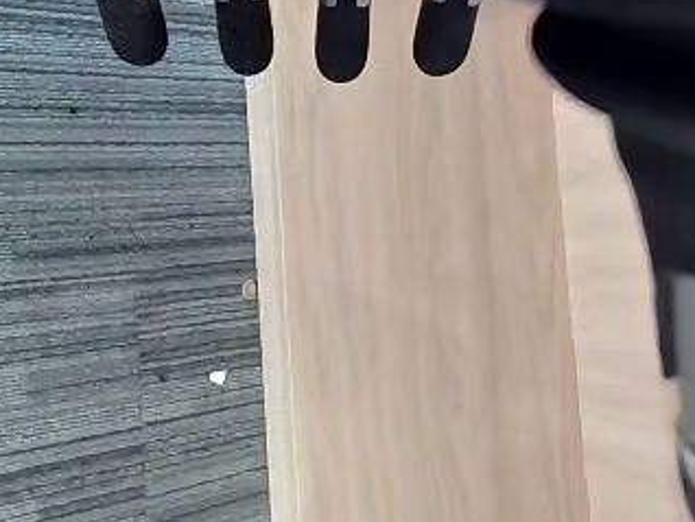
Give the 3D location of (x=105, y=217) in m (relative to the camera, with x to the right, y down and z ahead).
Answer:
(-0.217, -0.040, 0.593)

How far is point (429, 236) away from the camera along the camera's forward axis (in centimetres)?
69.2

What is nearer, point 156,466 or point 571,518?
point 156,466

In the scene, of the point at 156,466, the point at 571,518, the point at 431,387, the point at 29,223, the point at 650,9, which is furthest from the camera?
the point at 571,518

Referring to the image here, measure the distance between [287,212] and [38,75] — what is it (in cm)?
25.0

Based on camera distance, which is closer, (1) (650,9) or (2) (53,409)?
(1) (650,9)

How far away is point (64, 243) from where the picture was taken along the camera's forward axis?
576 mm

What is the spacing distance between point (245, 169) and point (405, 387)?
0.269 metres

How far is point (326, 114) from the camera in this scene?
0.633 meters

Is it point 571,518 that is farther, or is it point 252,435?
point 571,518

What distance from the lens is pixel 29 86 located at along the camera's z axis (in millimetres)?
557

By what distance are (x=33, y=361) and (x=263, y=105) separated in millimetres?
303

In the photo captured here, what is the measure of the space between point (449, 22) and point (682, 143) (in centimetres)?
10.3

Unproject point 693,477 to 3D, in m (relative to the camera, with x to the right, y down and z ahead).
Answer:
(0.033, 0.020, 0.067)

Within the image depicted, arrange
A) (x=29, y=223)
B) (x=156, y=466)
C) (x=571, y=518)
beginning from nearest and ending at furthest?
(x=29, y=223)
(x=156, y=466)
(x=571, y=518)

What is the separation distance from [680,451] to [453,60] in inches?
4.10

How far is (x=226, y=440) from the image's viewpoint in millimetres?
658

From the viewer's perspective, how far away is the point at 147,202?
2.005 feet

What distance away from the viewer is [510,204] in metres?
0.744

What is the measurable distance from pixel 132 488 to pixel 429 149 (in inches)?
16.86

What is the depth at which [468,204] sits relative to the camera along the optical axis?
28.20 inches

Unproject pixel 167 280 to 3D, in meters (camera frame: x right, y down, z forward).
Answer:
(-0.168, 0.017, 0.623)

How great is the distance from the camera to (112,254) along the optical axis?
1.958ft
